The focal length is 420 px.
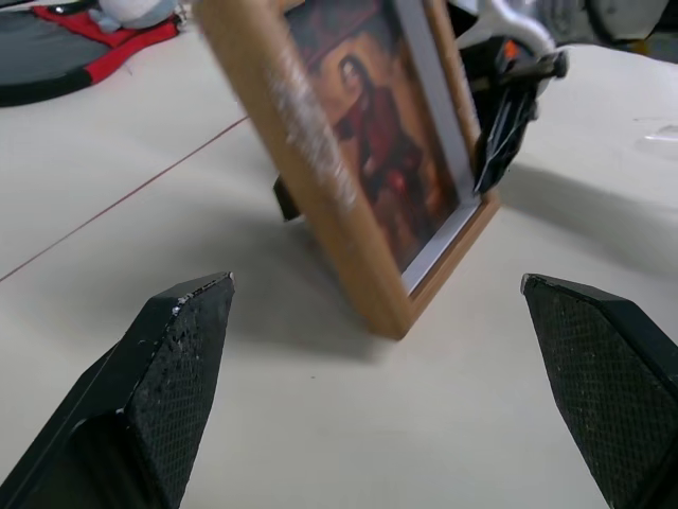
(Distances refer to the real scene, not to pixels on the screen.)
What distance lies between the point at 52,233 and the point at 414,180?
247 millimetres

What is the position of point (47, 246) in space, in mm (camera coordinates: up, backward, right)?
(6, -277, -196)

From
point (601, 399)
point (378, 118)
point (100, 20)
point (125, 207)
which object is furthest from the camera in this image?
point (100, 20)

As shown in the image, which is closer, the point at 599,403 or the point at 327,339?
the point at 599,403

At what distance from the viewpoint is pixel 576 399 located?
7.9cm

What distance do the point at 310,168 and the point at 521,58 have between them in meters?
0.166

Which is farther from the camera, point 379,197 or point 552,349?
point 379,197

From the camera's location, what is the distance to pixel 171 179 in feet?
1.071

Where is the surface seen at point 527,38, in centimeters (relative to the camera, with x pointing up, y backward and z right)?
(12.7, -24.1, 11.0)

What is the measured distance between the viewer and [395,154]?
0.225 meters

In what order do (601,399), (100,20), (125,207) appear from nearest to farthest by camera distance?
(601,399), (125,207), (100,20)

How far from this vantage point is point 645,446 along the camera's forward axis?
0.062 m

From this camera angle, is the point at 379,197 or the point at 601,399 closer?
the point at 601,399

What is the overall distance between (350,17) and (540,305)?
0.555ft

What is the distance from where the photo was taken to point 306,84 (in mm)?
155

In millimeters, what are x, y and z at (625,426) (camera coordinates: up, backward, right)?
(-27, -66, 46)

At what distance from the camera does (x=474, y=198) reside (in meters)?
0.266

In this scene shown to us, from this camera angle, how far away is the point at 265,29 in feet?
0.467

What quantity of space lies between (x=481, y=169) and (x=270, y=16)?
15.4cm

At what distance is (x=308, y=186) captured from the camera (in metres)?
0.168

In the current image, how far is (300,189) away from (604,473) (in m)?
0.134

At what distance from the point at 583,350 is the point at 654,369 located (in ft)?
0.054

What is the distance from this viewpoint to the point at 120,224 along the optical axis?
29.2 centimetres
